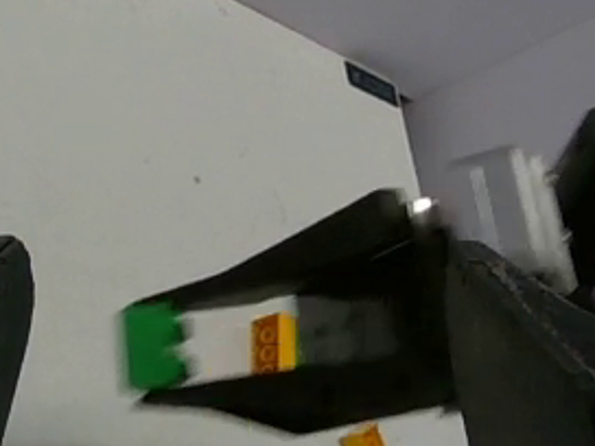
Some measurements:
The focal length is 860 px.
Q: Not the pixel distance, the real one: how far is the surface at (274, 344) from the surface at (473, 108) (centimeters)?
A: 51.4 centimeters
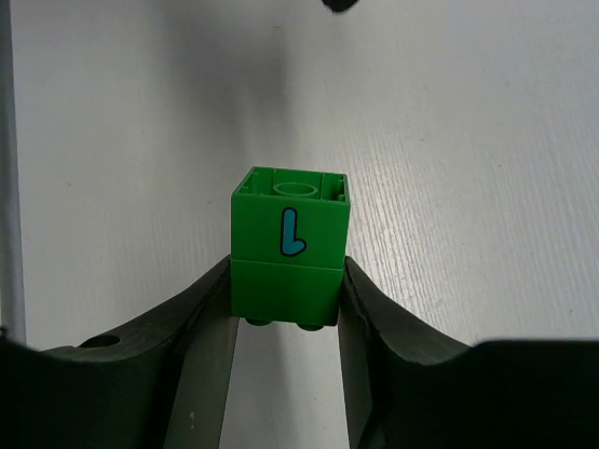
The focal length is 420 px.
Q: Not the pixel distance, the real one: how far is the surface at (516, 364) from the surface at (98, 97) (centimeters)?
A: 34.5 centimeters
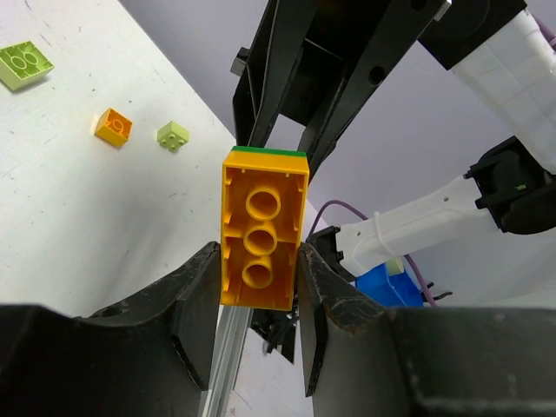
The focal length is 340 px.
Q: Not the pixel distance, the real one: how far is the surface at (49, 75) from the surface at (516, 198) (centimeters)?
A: 53.0 centimeters
